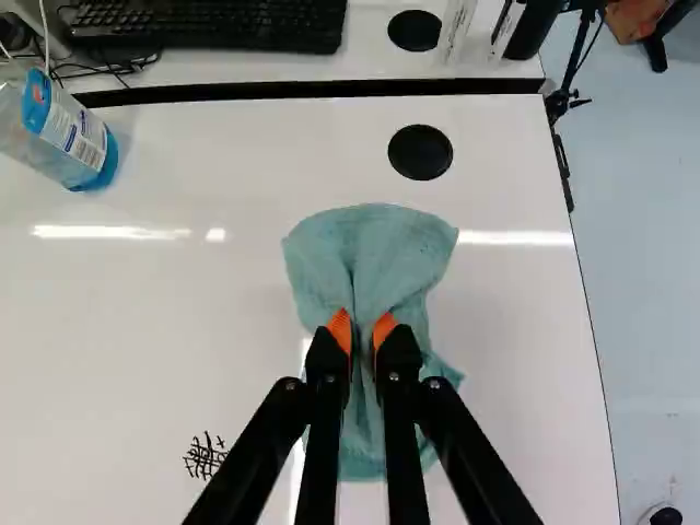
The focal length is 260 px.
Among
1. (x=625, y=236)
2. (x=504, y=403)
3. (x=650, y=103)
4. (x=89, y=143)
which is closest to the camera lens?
(x=504, y=403)

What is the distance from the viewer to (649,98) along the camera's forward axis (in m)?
1.286

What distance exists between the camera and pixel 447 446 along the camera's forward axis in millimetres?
103

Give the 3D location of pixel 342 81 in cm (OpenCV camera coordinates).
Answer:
(-2.5, -28.4, 38.8)

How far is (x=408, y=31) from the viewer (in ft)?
1.322

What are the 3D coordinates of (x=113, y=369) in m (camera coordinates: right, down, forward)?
(-0.290, 0.116, 0.300)

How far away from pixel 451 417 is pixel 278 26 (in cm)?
52.9

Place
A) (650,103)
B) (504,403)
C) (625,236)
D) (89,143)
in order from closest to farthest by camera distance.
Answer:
(504,403)
(89,143)
(625,236)
(650,103)

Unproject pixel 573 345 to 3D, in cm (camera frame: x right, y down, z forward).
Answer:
(24.8, 8.6, 29.8)

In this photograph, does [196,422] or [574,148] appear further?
[574,148]

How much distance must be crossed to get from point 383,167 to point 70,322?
1.457ft

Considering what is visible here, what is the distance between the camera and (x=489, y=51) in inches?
15.49

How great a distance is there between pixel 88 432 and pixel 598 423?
57.2 cm

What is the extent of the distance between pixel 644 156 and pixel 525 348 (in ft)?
5.372

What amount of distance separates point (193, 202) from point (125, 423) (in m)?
0.275

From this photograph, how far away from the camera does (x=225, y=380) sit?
0.296 m

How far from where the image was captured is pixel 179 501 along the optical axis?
267mm

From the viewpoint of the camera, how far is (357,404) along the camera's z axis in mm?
150

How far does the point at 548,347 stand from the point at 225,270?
397 millimetres

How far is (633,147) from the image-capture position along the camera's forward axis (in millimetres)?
1229

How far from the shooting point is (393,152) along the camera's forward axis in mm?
363

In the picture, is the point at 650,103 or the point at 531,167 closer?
the point at 531,167

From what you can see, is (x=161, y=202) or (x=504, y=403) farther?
(x=161, y=202)
